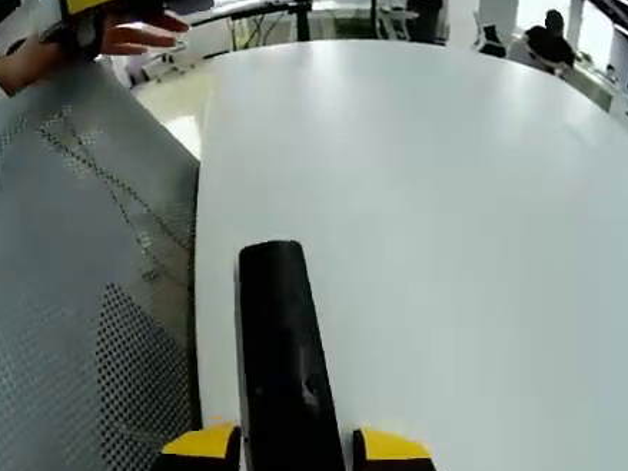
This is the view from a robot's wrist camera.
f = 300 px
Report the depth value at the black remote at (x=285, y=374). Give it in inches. The black remote at (x=285, y=374) sits about 4.5 inches away.
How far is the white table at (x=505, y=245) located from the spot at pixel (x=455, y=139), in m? The distance is about 0.147 meters.
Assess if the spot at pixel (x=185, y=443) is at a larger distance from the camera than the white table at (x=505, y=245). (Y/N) N.
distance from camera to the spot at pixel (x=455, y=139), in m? 0.286 meters or so.
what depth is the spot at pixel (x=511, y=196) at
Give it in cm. It's roughly 22.5 centimeters from the lens.
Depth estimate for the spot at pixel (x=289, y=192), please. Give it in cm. That's 22.6 centimeters.
